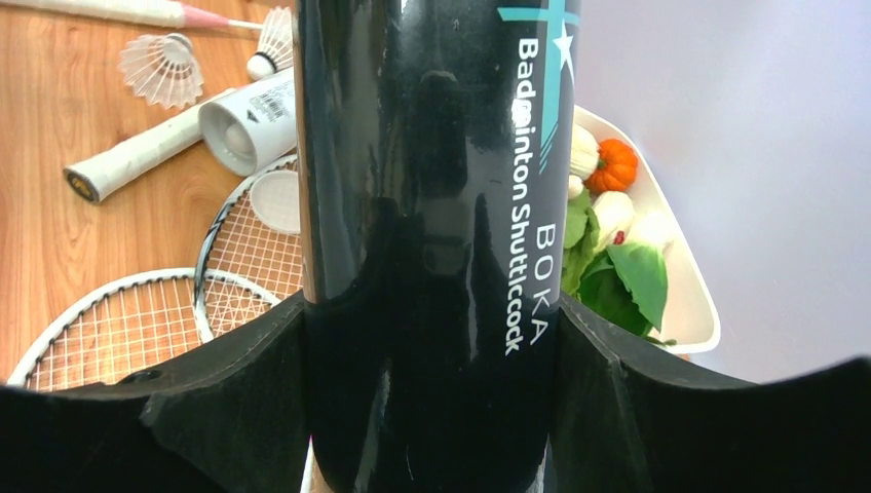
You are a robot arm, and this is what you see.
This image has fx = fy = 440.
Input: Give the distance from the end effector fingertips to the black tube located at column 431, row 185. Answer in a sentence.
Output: The gap between the jaw tips and the black tube located at column 431, row 185 is about 7.3 cm.
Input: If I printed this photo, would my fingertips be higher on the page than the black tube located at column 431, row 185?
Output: No.
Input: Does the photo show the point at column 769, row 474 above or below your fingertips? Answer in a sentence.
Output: The point at column 769, row 474 appears below the fingertips in the photo.
